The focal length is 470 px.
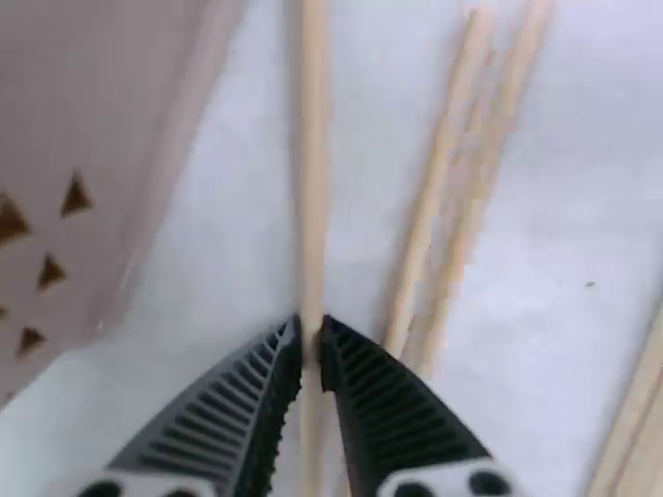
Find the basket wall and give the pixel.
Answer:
[94,155]

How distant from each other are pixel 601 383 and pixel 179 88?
0.134 m

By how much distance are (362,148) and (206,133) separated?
0.039 metres

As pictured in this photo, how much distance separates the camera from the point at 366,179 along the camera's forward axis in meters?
0.115

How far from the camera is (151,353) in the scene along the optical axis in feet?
0.447

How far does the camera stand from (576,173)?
112 mm

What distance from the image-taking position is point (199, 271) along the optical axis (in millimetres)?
128

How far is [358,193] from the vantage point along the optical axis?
4.65 inches

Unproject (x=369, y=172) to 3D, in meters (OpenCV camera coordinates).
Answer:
(0.009, -0.019, 0.115)

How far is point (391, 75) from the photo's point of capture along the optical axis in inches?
4.25

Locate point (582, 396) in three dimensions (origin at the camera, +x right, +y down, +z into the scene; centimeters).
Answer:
(6.9, 4.0, 12.9)

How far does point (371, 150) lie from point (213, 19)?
0.155ft

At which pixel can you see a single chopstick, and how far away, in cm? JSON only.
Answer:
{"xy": [312, 155], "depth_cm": 11.6}

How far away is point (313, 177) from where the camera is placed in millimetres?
118

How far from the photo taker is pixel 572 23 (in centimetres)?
10.2

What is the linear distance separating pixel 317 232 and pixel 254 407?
47 millimetres
